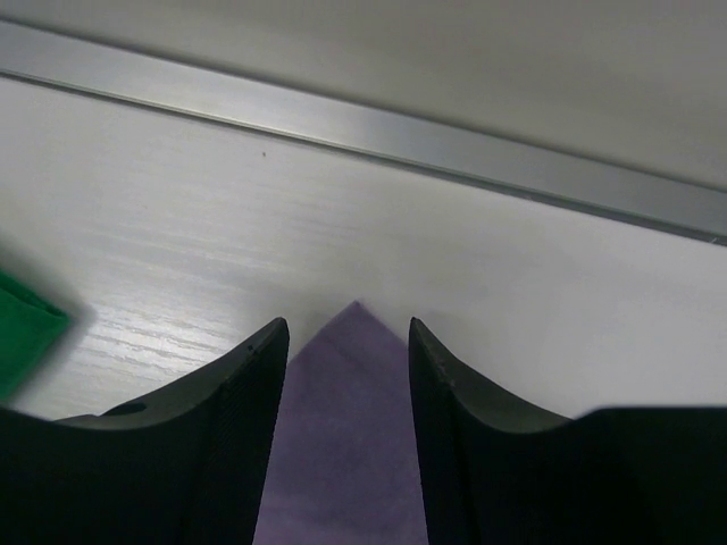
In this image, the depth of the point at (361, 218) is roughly 18 centimetres.
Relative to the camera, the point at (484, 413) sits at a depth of 7 centimetres.
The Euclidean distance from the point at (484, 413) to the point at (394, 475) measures 11 centimetres.
